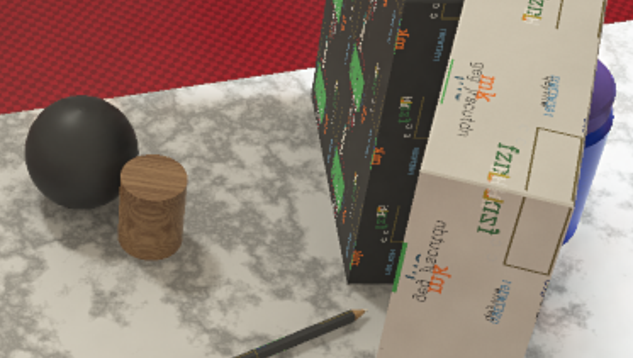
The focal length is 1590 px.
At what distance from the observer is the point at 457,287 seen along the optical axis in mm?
594

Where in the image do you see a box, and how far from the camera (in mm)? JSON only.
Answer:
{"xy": [391, 33], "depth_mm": 804}

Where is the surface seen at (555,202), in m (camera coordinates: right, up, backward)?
(0.082, -0.008, -0.556)

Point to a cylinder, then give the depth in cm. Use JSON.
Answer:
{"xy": [151, 207], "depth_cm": 88.0}

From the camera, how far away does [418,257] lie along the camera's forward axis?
23.13 inches

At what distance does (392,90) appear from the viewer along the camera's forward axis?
81.5cm

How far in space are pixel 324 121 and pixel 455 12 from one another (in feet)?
0.70

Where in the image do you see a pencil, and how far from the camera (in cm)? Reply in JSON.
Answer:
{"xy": [265, 352], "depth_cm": 86.2}

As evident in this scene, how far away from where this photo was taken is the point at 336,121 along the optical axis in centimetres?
94.5

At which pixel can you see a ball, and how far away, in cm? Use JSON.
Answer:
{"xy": [80, 151], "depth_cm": 88.6}

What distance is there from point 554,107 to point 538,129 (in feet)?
0.05

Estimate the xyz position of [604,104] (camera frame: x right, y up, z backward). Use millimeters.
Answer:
(157, 40, -887)

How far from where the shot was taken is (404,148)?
84.4cm

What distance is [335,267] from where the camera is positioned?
924 mm

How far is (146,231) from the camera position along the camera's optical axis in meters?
0.89

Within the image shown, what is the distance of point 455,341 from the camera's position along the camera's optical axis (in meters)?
0.61
